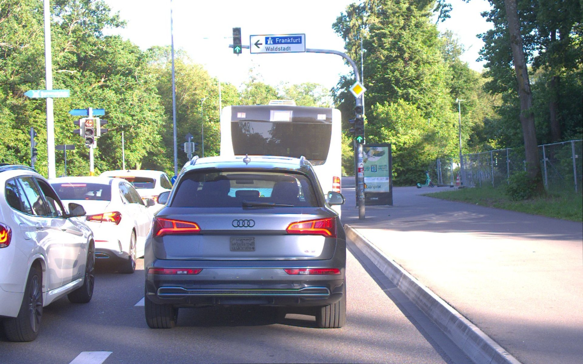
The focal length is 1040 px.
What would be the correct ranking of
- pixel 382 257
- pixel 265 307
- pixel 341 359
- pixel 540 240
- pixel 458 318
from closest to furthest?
pixel 341 359, pixel 265 307, pixel 458 318, pixel 382 257, pixel 540 240

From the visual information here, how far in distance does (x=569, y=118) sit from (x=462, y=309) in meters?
39.2

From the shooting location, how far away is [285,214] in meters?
8.92

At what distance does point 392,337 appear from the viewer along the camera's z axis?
943 centimetres

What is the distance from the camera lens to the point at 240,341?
9202 mm

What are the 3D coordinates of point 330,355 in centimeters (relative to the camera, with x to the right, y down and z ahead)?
(33, 145, 854)

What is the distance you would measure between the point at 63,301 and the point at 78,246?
71 centimetres

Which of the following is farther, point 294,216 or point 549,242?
point 549,242

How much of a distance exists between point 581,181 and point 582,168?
190 cm

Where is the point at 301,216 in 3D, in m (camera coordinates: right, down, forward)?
(0.11, 0.33, 8.97)

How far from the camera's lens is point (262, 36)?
106ft

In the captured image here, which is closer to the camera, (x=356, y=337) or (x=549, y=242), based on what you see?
(x=356, y=337)

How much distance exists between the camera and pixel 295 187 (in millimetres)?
9101

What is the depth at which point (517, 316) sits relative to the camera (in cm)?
944

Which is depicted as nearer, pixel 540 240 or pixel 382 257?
pixel 382 257

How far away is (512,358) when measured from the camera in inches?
294

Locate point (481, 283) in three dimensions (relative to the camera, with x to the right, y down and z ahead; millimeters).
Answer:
(2237, 1216, 12140)

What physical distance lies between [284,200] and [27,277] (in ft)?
7.56

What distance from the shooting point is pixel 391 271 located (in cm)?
1554

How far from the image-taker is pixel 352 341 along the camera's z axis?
30.2ft

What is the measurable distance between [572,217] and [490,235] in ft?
18.6

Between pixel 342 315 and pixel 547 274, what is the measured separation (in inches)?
173

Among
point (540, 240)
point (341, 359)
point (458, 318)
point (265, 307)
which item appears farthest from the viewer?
point (540, 240)
